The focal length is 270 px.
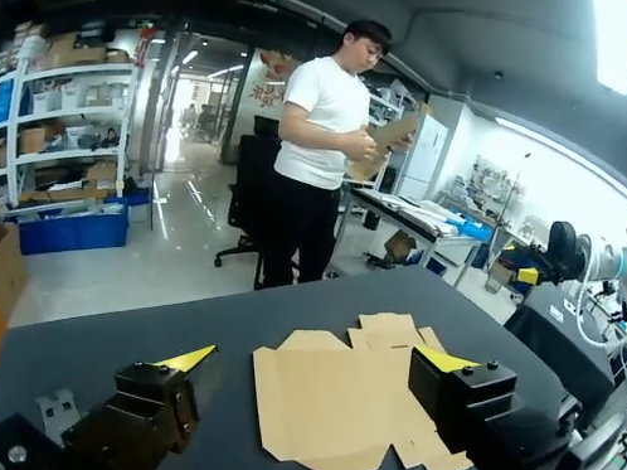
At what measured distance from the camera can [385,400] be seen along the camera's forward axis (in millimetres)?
350

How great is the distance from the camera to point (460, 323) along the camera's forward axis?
0.616 m

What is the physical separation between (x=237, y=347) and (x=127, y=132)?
2.272m

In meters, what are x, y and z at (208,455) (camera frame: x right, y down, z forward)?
(-0.123, 0.249, 0.207)

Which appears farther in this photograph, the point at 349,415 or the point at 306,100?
the point at 306,100

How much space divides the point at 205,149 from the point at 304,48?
7.094ft

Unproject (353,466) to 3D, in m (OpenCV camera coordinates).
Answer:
(0.050, 0.287, 0.235)

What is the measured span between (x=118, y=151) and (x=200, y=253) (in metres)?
1.110

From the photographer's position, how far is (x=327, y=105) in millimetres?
921

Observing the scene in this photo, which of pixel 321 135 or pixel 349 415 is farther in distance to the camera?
pixel 321 135

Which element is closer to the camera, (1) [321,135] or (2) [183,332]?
(2) [183,332]

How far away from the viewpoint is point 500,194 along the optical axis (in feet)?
12.637

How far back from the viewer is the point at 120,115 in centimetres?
158.7

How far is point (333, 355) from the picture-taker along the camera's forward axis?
0.417 m

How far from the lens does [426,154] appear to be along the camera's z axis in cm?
386.1

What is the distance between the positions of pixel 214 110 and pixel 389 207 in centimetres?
325.3

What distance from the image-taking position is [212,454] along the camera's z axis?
211mm
